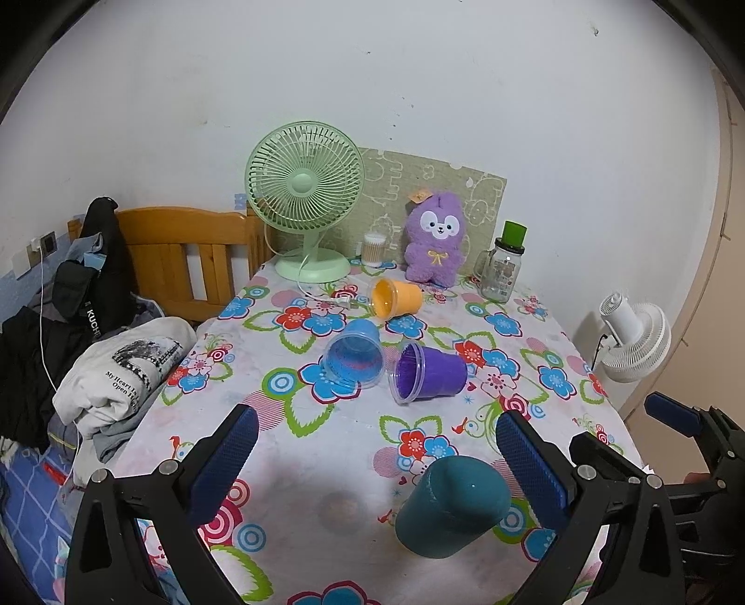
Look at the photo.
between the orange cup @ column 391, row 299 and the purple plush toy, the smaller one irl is the orange cup.
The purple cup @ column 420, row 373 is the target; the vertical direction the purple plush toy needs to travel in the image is down.
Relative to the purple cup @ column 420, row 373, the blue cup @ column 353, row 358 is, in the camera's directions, 80mm to the left, 7mm up and 85mm forward.
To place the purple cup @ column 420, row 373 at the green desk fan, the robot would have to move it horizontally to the left in the image.
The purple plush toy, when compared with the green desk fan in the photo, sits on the right.
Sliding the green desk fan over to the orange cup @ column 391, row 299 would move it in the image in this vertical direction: down.
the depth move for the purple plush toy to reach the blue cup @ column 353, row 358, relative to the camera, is closer
